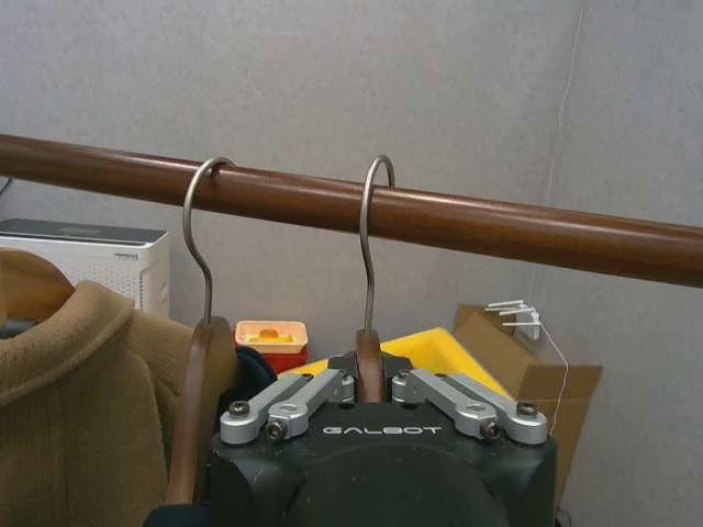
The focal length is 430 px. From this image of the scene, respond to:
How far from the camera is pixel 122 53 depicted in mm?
1521

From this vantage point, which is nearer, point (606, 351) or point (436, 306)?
point (606, 351)

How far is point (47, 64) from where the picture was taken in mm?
1498

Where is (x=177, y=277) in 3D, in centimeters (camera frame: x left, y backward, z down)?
(69.9, -176.6, 4.4)

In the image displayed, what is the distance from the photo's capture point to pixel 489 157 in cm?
183.2

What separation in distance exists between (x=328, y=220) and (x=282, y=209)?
0.023m

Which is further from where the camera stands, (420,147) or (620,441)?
(420,147)

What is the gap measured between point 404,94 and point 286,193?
1.663m

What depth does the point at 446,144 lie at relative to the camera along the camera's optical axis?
5.864ft

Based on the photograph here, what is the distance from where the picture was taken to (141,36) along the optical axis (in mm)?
1515

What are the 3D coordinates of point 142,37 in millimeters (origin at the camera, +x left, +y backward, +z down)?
(729, -1517, -813)

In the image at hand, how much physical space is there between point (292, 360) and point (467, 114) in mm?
1239

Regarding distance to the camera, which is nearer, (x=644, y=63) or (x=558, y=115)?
(x=644, y=63)

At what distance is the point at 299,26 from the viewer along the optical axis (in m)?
1.582

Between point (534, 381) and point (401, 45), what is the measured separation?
134.8 centimetres

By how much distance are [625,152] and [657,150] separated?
12.6cm

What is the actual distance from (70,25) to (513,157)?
174.8 cm

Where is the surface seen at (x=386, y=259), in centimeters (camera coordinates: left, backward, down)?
(-16.6, -186.0, -3.0)

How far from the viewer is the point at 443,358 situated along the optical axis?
163.1 cm

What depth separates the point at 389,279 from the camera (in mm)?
1891

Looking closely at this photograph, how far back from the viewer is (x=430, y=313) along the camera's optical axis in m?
1.993
